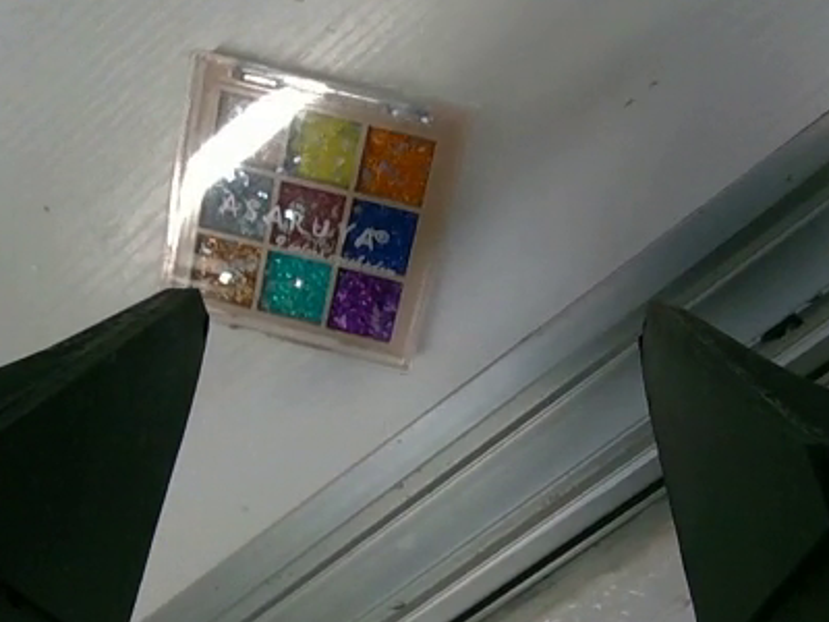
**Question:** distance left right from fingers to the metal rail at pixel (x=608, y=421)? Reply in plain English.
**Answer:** The left-right offset of the metal rail at pixel (x=608, y=421) with respect to the end effector is 2.0 in to the right.

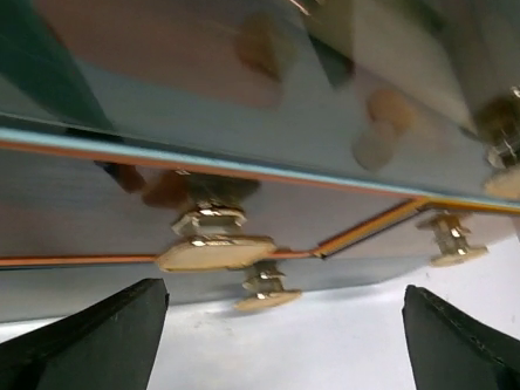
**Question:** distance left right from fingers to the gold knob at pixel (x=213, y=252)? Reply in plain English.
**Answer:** The left-right offset of the gold knob at pixel (x=213, y=252) with respect to the end effector is 0.9 in to the left.

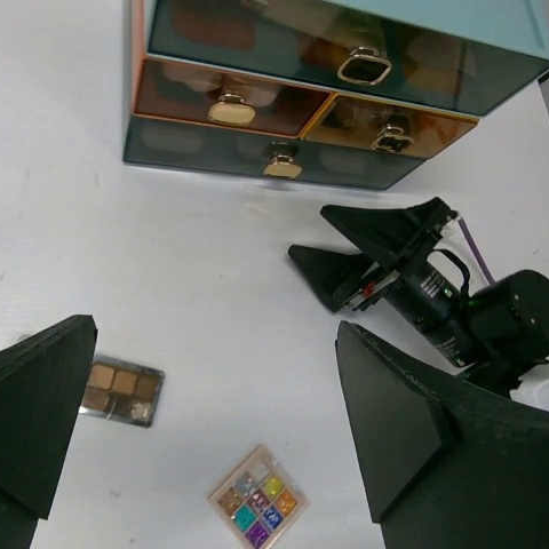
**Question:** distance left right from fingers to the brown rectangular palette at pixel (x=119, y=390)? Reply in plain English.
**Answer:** The left-right offset of the brown rectangular palette at pixel (x=119, y=390) with respect to the end effector is 3.7 in to the left.

